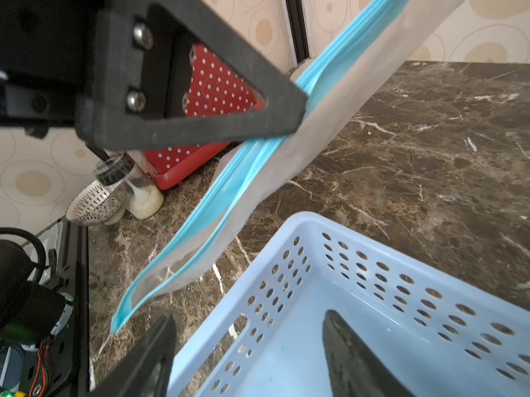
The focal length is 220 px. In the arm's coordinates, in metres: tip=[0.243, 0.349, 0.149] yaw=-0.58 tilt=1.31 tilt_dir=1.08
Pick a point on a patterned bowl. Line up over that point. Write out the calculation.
Patterned bowl: at (95, 208)
Spot straight below the gripper: (306, 388)
Error right in the picture ≈ -0.311 m
Error up in the picture ≈ 0.236 m
Picture right, in the arm's axes = (cos(yaw), sin(yaw)) = (cos(-0.58), sin(-0.58)) = (0.836, -0.548)
Picture up, in the arm's axes = (-sin(yaw), cos(yaw)) = (0.548, 0.836)
Move = error right × picture right + error up × picture up = -0.311 × (0.836, -0.548) + 0.236 × (0.548, 0.836) = (-0.131, 0.368) m
Goal = tip + move = (0.243, 0.349) + (-0.131, 0.368) = (0.112, 0.717) m
Distance to move = √((-0.131)² + 0.368²) = 0.391 m
Lined up already (within 0.02 m)? 0.391 ≥ 0.02, so no
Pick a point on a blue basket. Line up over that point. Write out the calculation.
Blue basket: at (458, 342)
Spot straight below the gripper: (306, 388)
Error right in the picture ≈ 0.107 m
Error up in the picture ≈ 0.013 m
Picture right, in the arm's axes = (cos(yaw), sin(yaw)) = (cos(-0.58), sin(-0.58)) = (0.836, -0.548)
Picture up, in the arm's axes = (-sin(yaw), cos(yaw)) = (0.548, 0.836)
Move = error right × picture right + error up × picture up = 0.107 × (0.836, -0.548) + 0.013 × (0.548, 0.836) = (0.097, -0.048) m
Goal = tip + move = (0.243, 0.349) + (0.097, -0.048) = (0.340, 0.301) m
Distance to move = √(0.097² + (-0.048)²) = 0.108 m
Lined up already (within 0.02 m)? 0.108 ≥ 0.02, so no
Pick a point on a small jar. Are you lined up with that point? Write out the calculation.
Small jar: at (120, 174)
Spot straight below the gripper: (306, 388)
Error right in the picture ≈ -0.235 m
Error up in the picture ≈ 0.251 m
Picture right, in the arm's axes = (cos(yaw), sin(yaw)) = (cos(-0.58), sin(-0.58)) = (0.836, -0.548)
Picture up, in the arm's axes = (-sin(yaw), cos(yaw)) = (0.548, 0.836)
Move = error right × picture right + error up × picture up = -0.235 × (0.836, -0.548) + 0.251 × (0.548, 0.836) = (-0.059, 0.339) m
Goal = tip + move = (0.243, 0.349) + (-0.059, 0.339) = (0.184, 0.688) m
Distance to move = √((-0.059)² + 0.339²) = 0.344 m
Lined up (within 0.02 m)? 0.344 ≥ 0.02, so no
